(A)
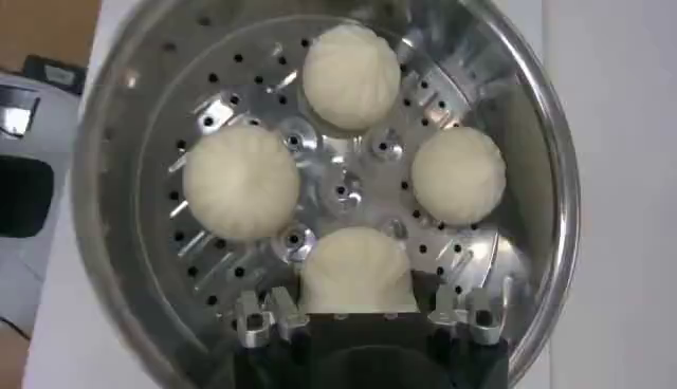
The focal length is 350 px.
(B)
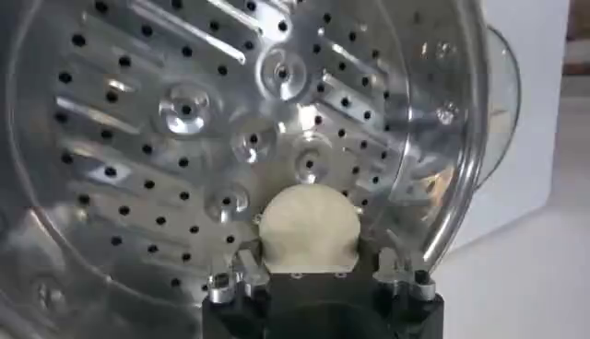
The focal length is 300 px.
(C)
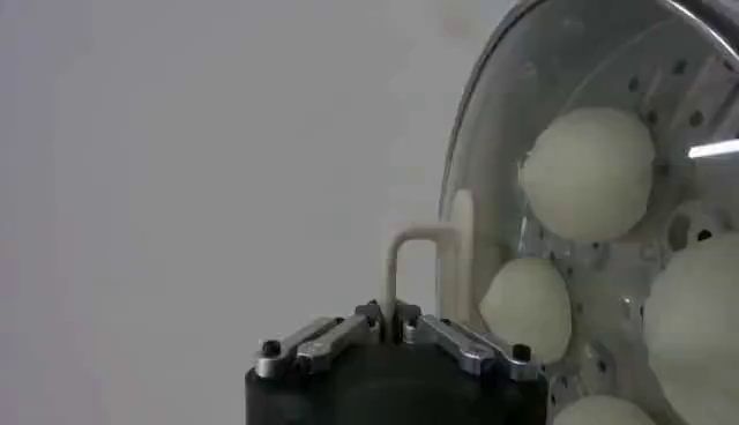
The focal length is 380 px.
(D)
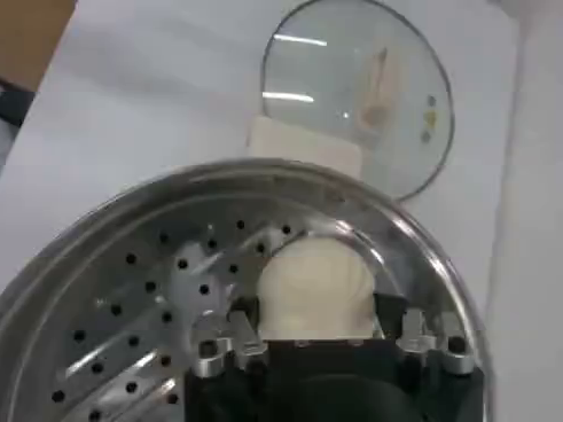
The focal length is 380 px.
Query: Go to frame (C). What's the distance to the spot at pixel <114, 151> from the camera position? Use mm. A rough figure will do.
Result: roughly 487 mm
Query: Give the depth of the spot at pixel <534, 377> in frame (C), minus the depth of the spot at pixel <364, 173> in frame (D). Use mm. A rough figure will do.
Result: -357 mm
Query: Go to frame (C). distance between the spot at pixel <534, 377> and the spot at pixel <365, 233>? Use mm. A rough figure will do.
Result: roughly 403 mm
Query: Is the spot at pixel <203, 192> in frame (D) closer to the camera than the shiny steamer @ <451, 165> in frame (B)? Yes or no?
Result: no
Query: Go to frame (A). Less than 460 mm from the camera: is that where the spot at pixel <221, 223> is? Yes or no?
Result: yes
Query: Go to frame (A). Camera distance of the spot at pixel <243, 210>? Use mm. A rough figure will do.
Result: roughly 200 mm
